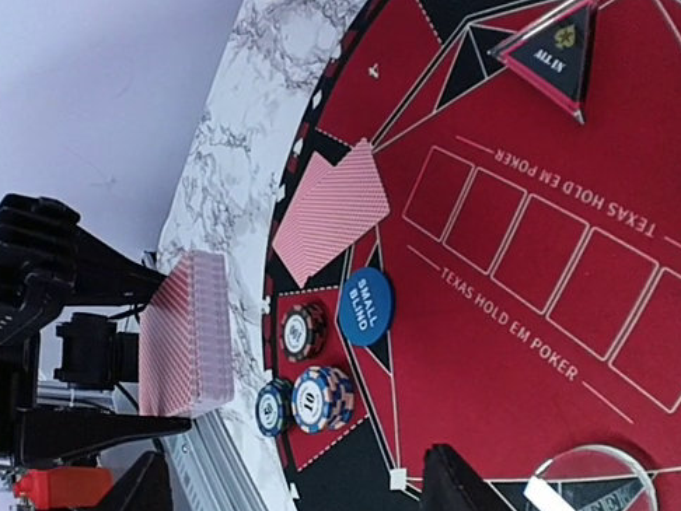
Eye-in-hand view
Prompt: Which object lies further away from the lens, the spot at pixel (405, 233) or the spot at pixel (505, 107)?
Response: the spot at pixel (405, 233)

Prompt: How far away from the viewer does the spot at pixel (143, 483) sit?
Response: 0.076 m

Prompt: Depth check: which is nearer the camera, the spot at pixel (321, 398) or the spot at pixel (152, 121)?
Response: the spot at pixel (321, 398)

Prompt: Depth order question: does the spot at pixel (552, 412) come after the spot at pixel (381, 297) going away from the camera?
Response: no

